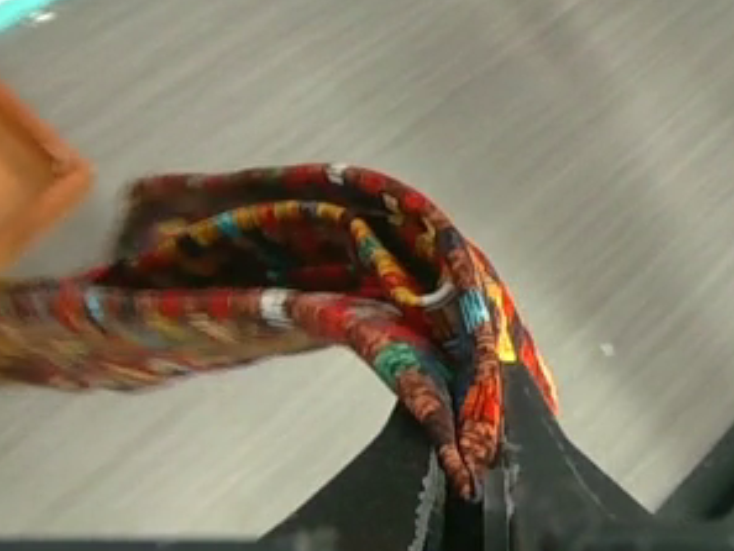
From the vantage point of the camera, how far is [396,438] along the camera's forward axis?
0.346 ft

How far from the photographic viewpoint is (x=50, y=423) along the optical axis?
516mm

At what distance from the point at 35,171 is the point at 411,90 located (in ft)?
0.72

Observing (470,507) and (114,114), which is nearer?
(470,507)

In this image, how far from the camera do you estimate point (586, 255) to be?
61.5 cm

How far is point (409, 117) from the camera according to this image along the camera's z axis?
23.48 inches

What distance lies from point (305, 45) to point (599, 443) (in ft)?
0.99

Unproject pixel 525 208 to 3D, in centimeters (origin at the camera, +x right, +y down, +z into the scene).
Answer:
(10.1, -4.2, 60.8)

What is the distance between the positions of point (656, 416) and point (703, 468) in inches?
1.95

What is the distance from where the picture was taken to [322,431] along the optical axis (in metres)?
0.55

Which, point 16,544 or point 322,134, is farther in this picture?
point 322,134

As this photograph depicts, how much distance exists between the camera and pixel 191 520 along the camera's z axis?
0.53 m

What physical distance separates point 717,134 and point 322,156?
28.7 cm

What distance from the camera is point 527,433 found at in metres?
0.10

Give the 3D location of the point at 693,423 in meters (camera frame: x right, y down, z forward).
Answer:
(0.214, 0.097, 0.617)

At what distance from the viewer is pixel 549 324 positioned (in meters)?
0.60

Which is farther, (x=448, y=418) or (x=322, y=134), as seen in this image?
(x=322, y=134)
